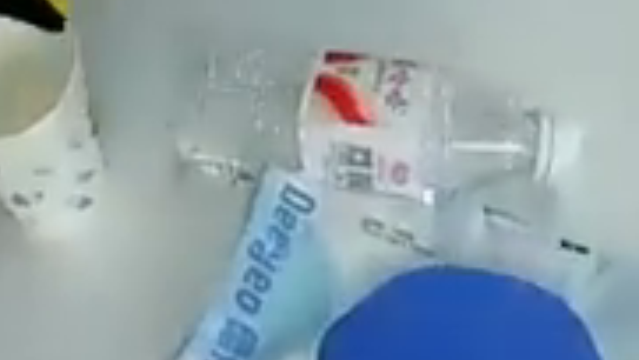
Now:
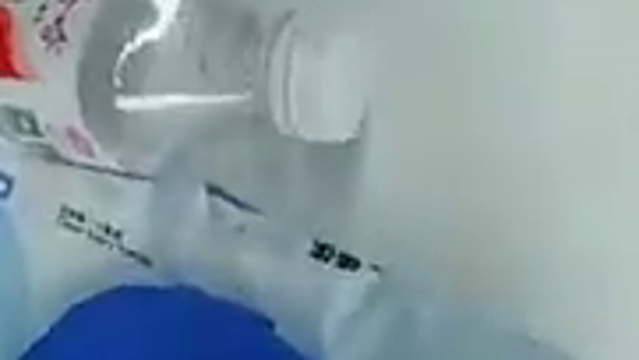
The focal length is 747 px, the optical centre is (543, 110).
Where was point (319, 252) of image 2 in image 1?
[564, 245]
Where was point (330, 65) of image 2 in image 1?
[564, 134]
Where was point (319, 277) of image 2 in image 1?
[567, 259]
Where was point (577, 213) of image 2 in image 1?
out of view
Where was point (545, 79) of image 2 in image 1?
out of view
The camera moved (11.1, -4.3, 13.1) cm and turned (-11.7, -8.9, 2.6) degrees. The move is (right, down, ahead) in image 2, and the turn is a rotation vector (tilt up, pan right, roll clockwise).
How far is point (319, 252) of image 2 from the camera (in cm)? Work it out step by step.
Match in image 1: (564, 245)
Lens distortion: too large to triangulate
Estimated depth ~ 17.4 cm
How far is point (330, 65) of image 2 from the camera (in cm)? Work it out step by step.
Match in image 1: (564, 134)
Lens distortion: too large to triangulate
Estimated depth ~ 17.3 cm
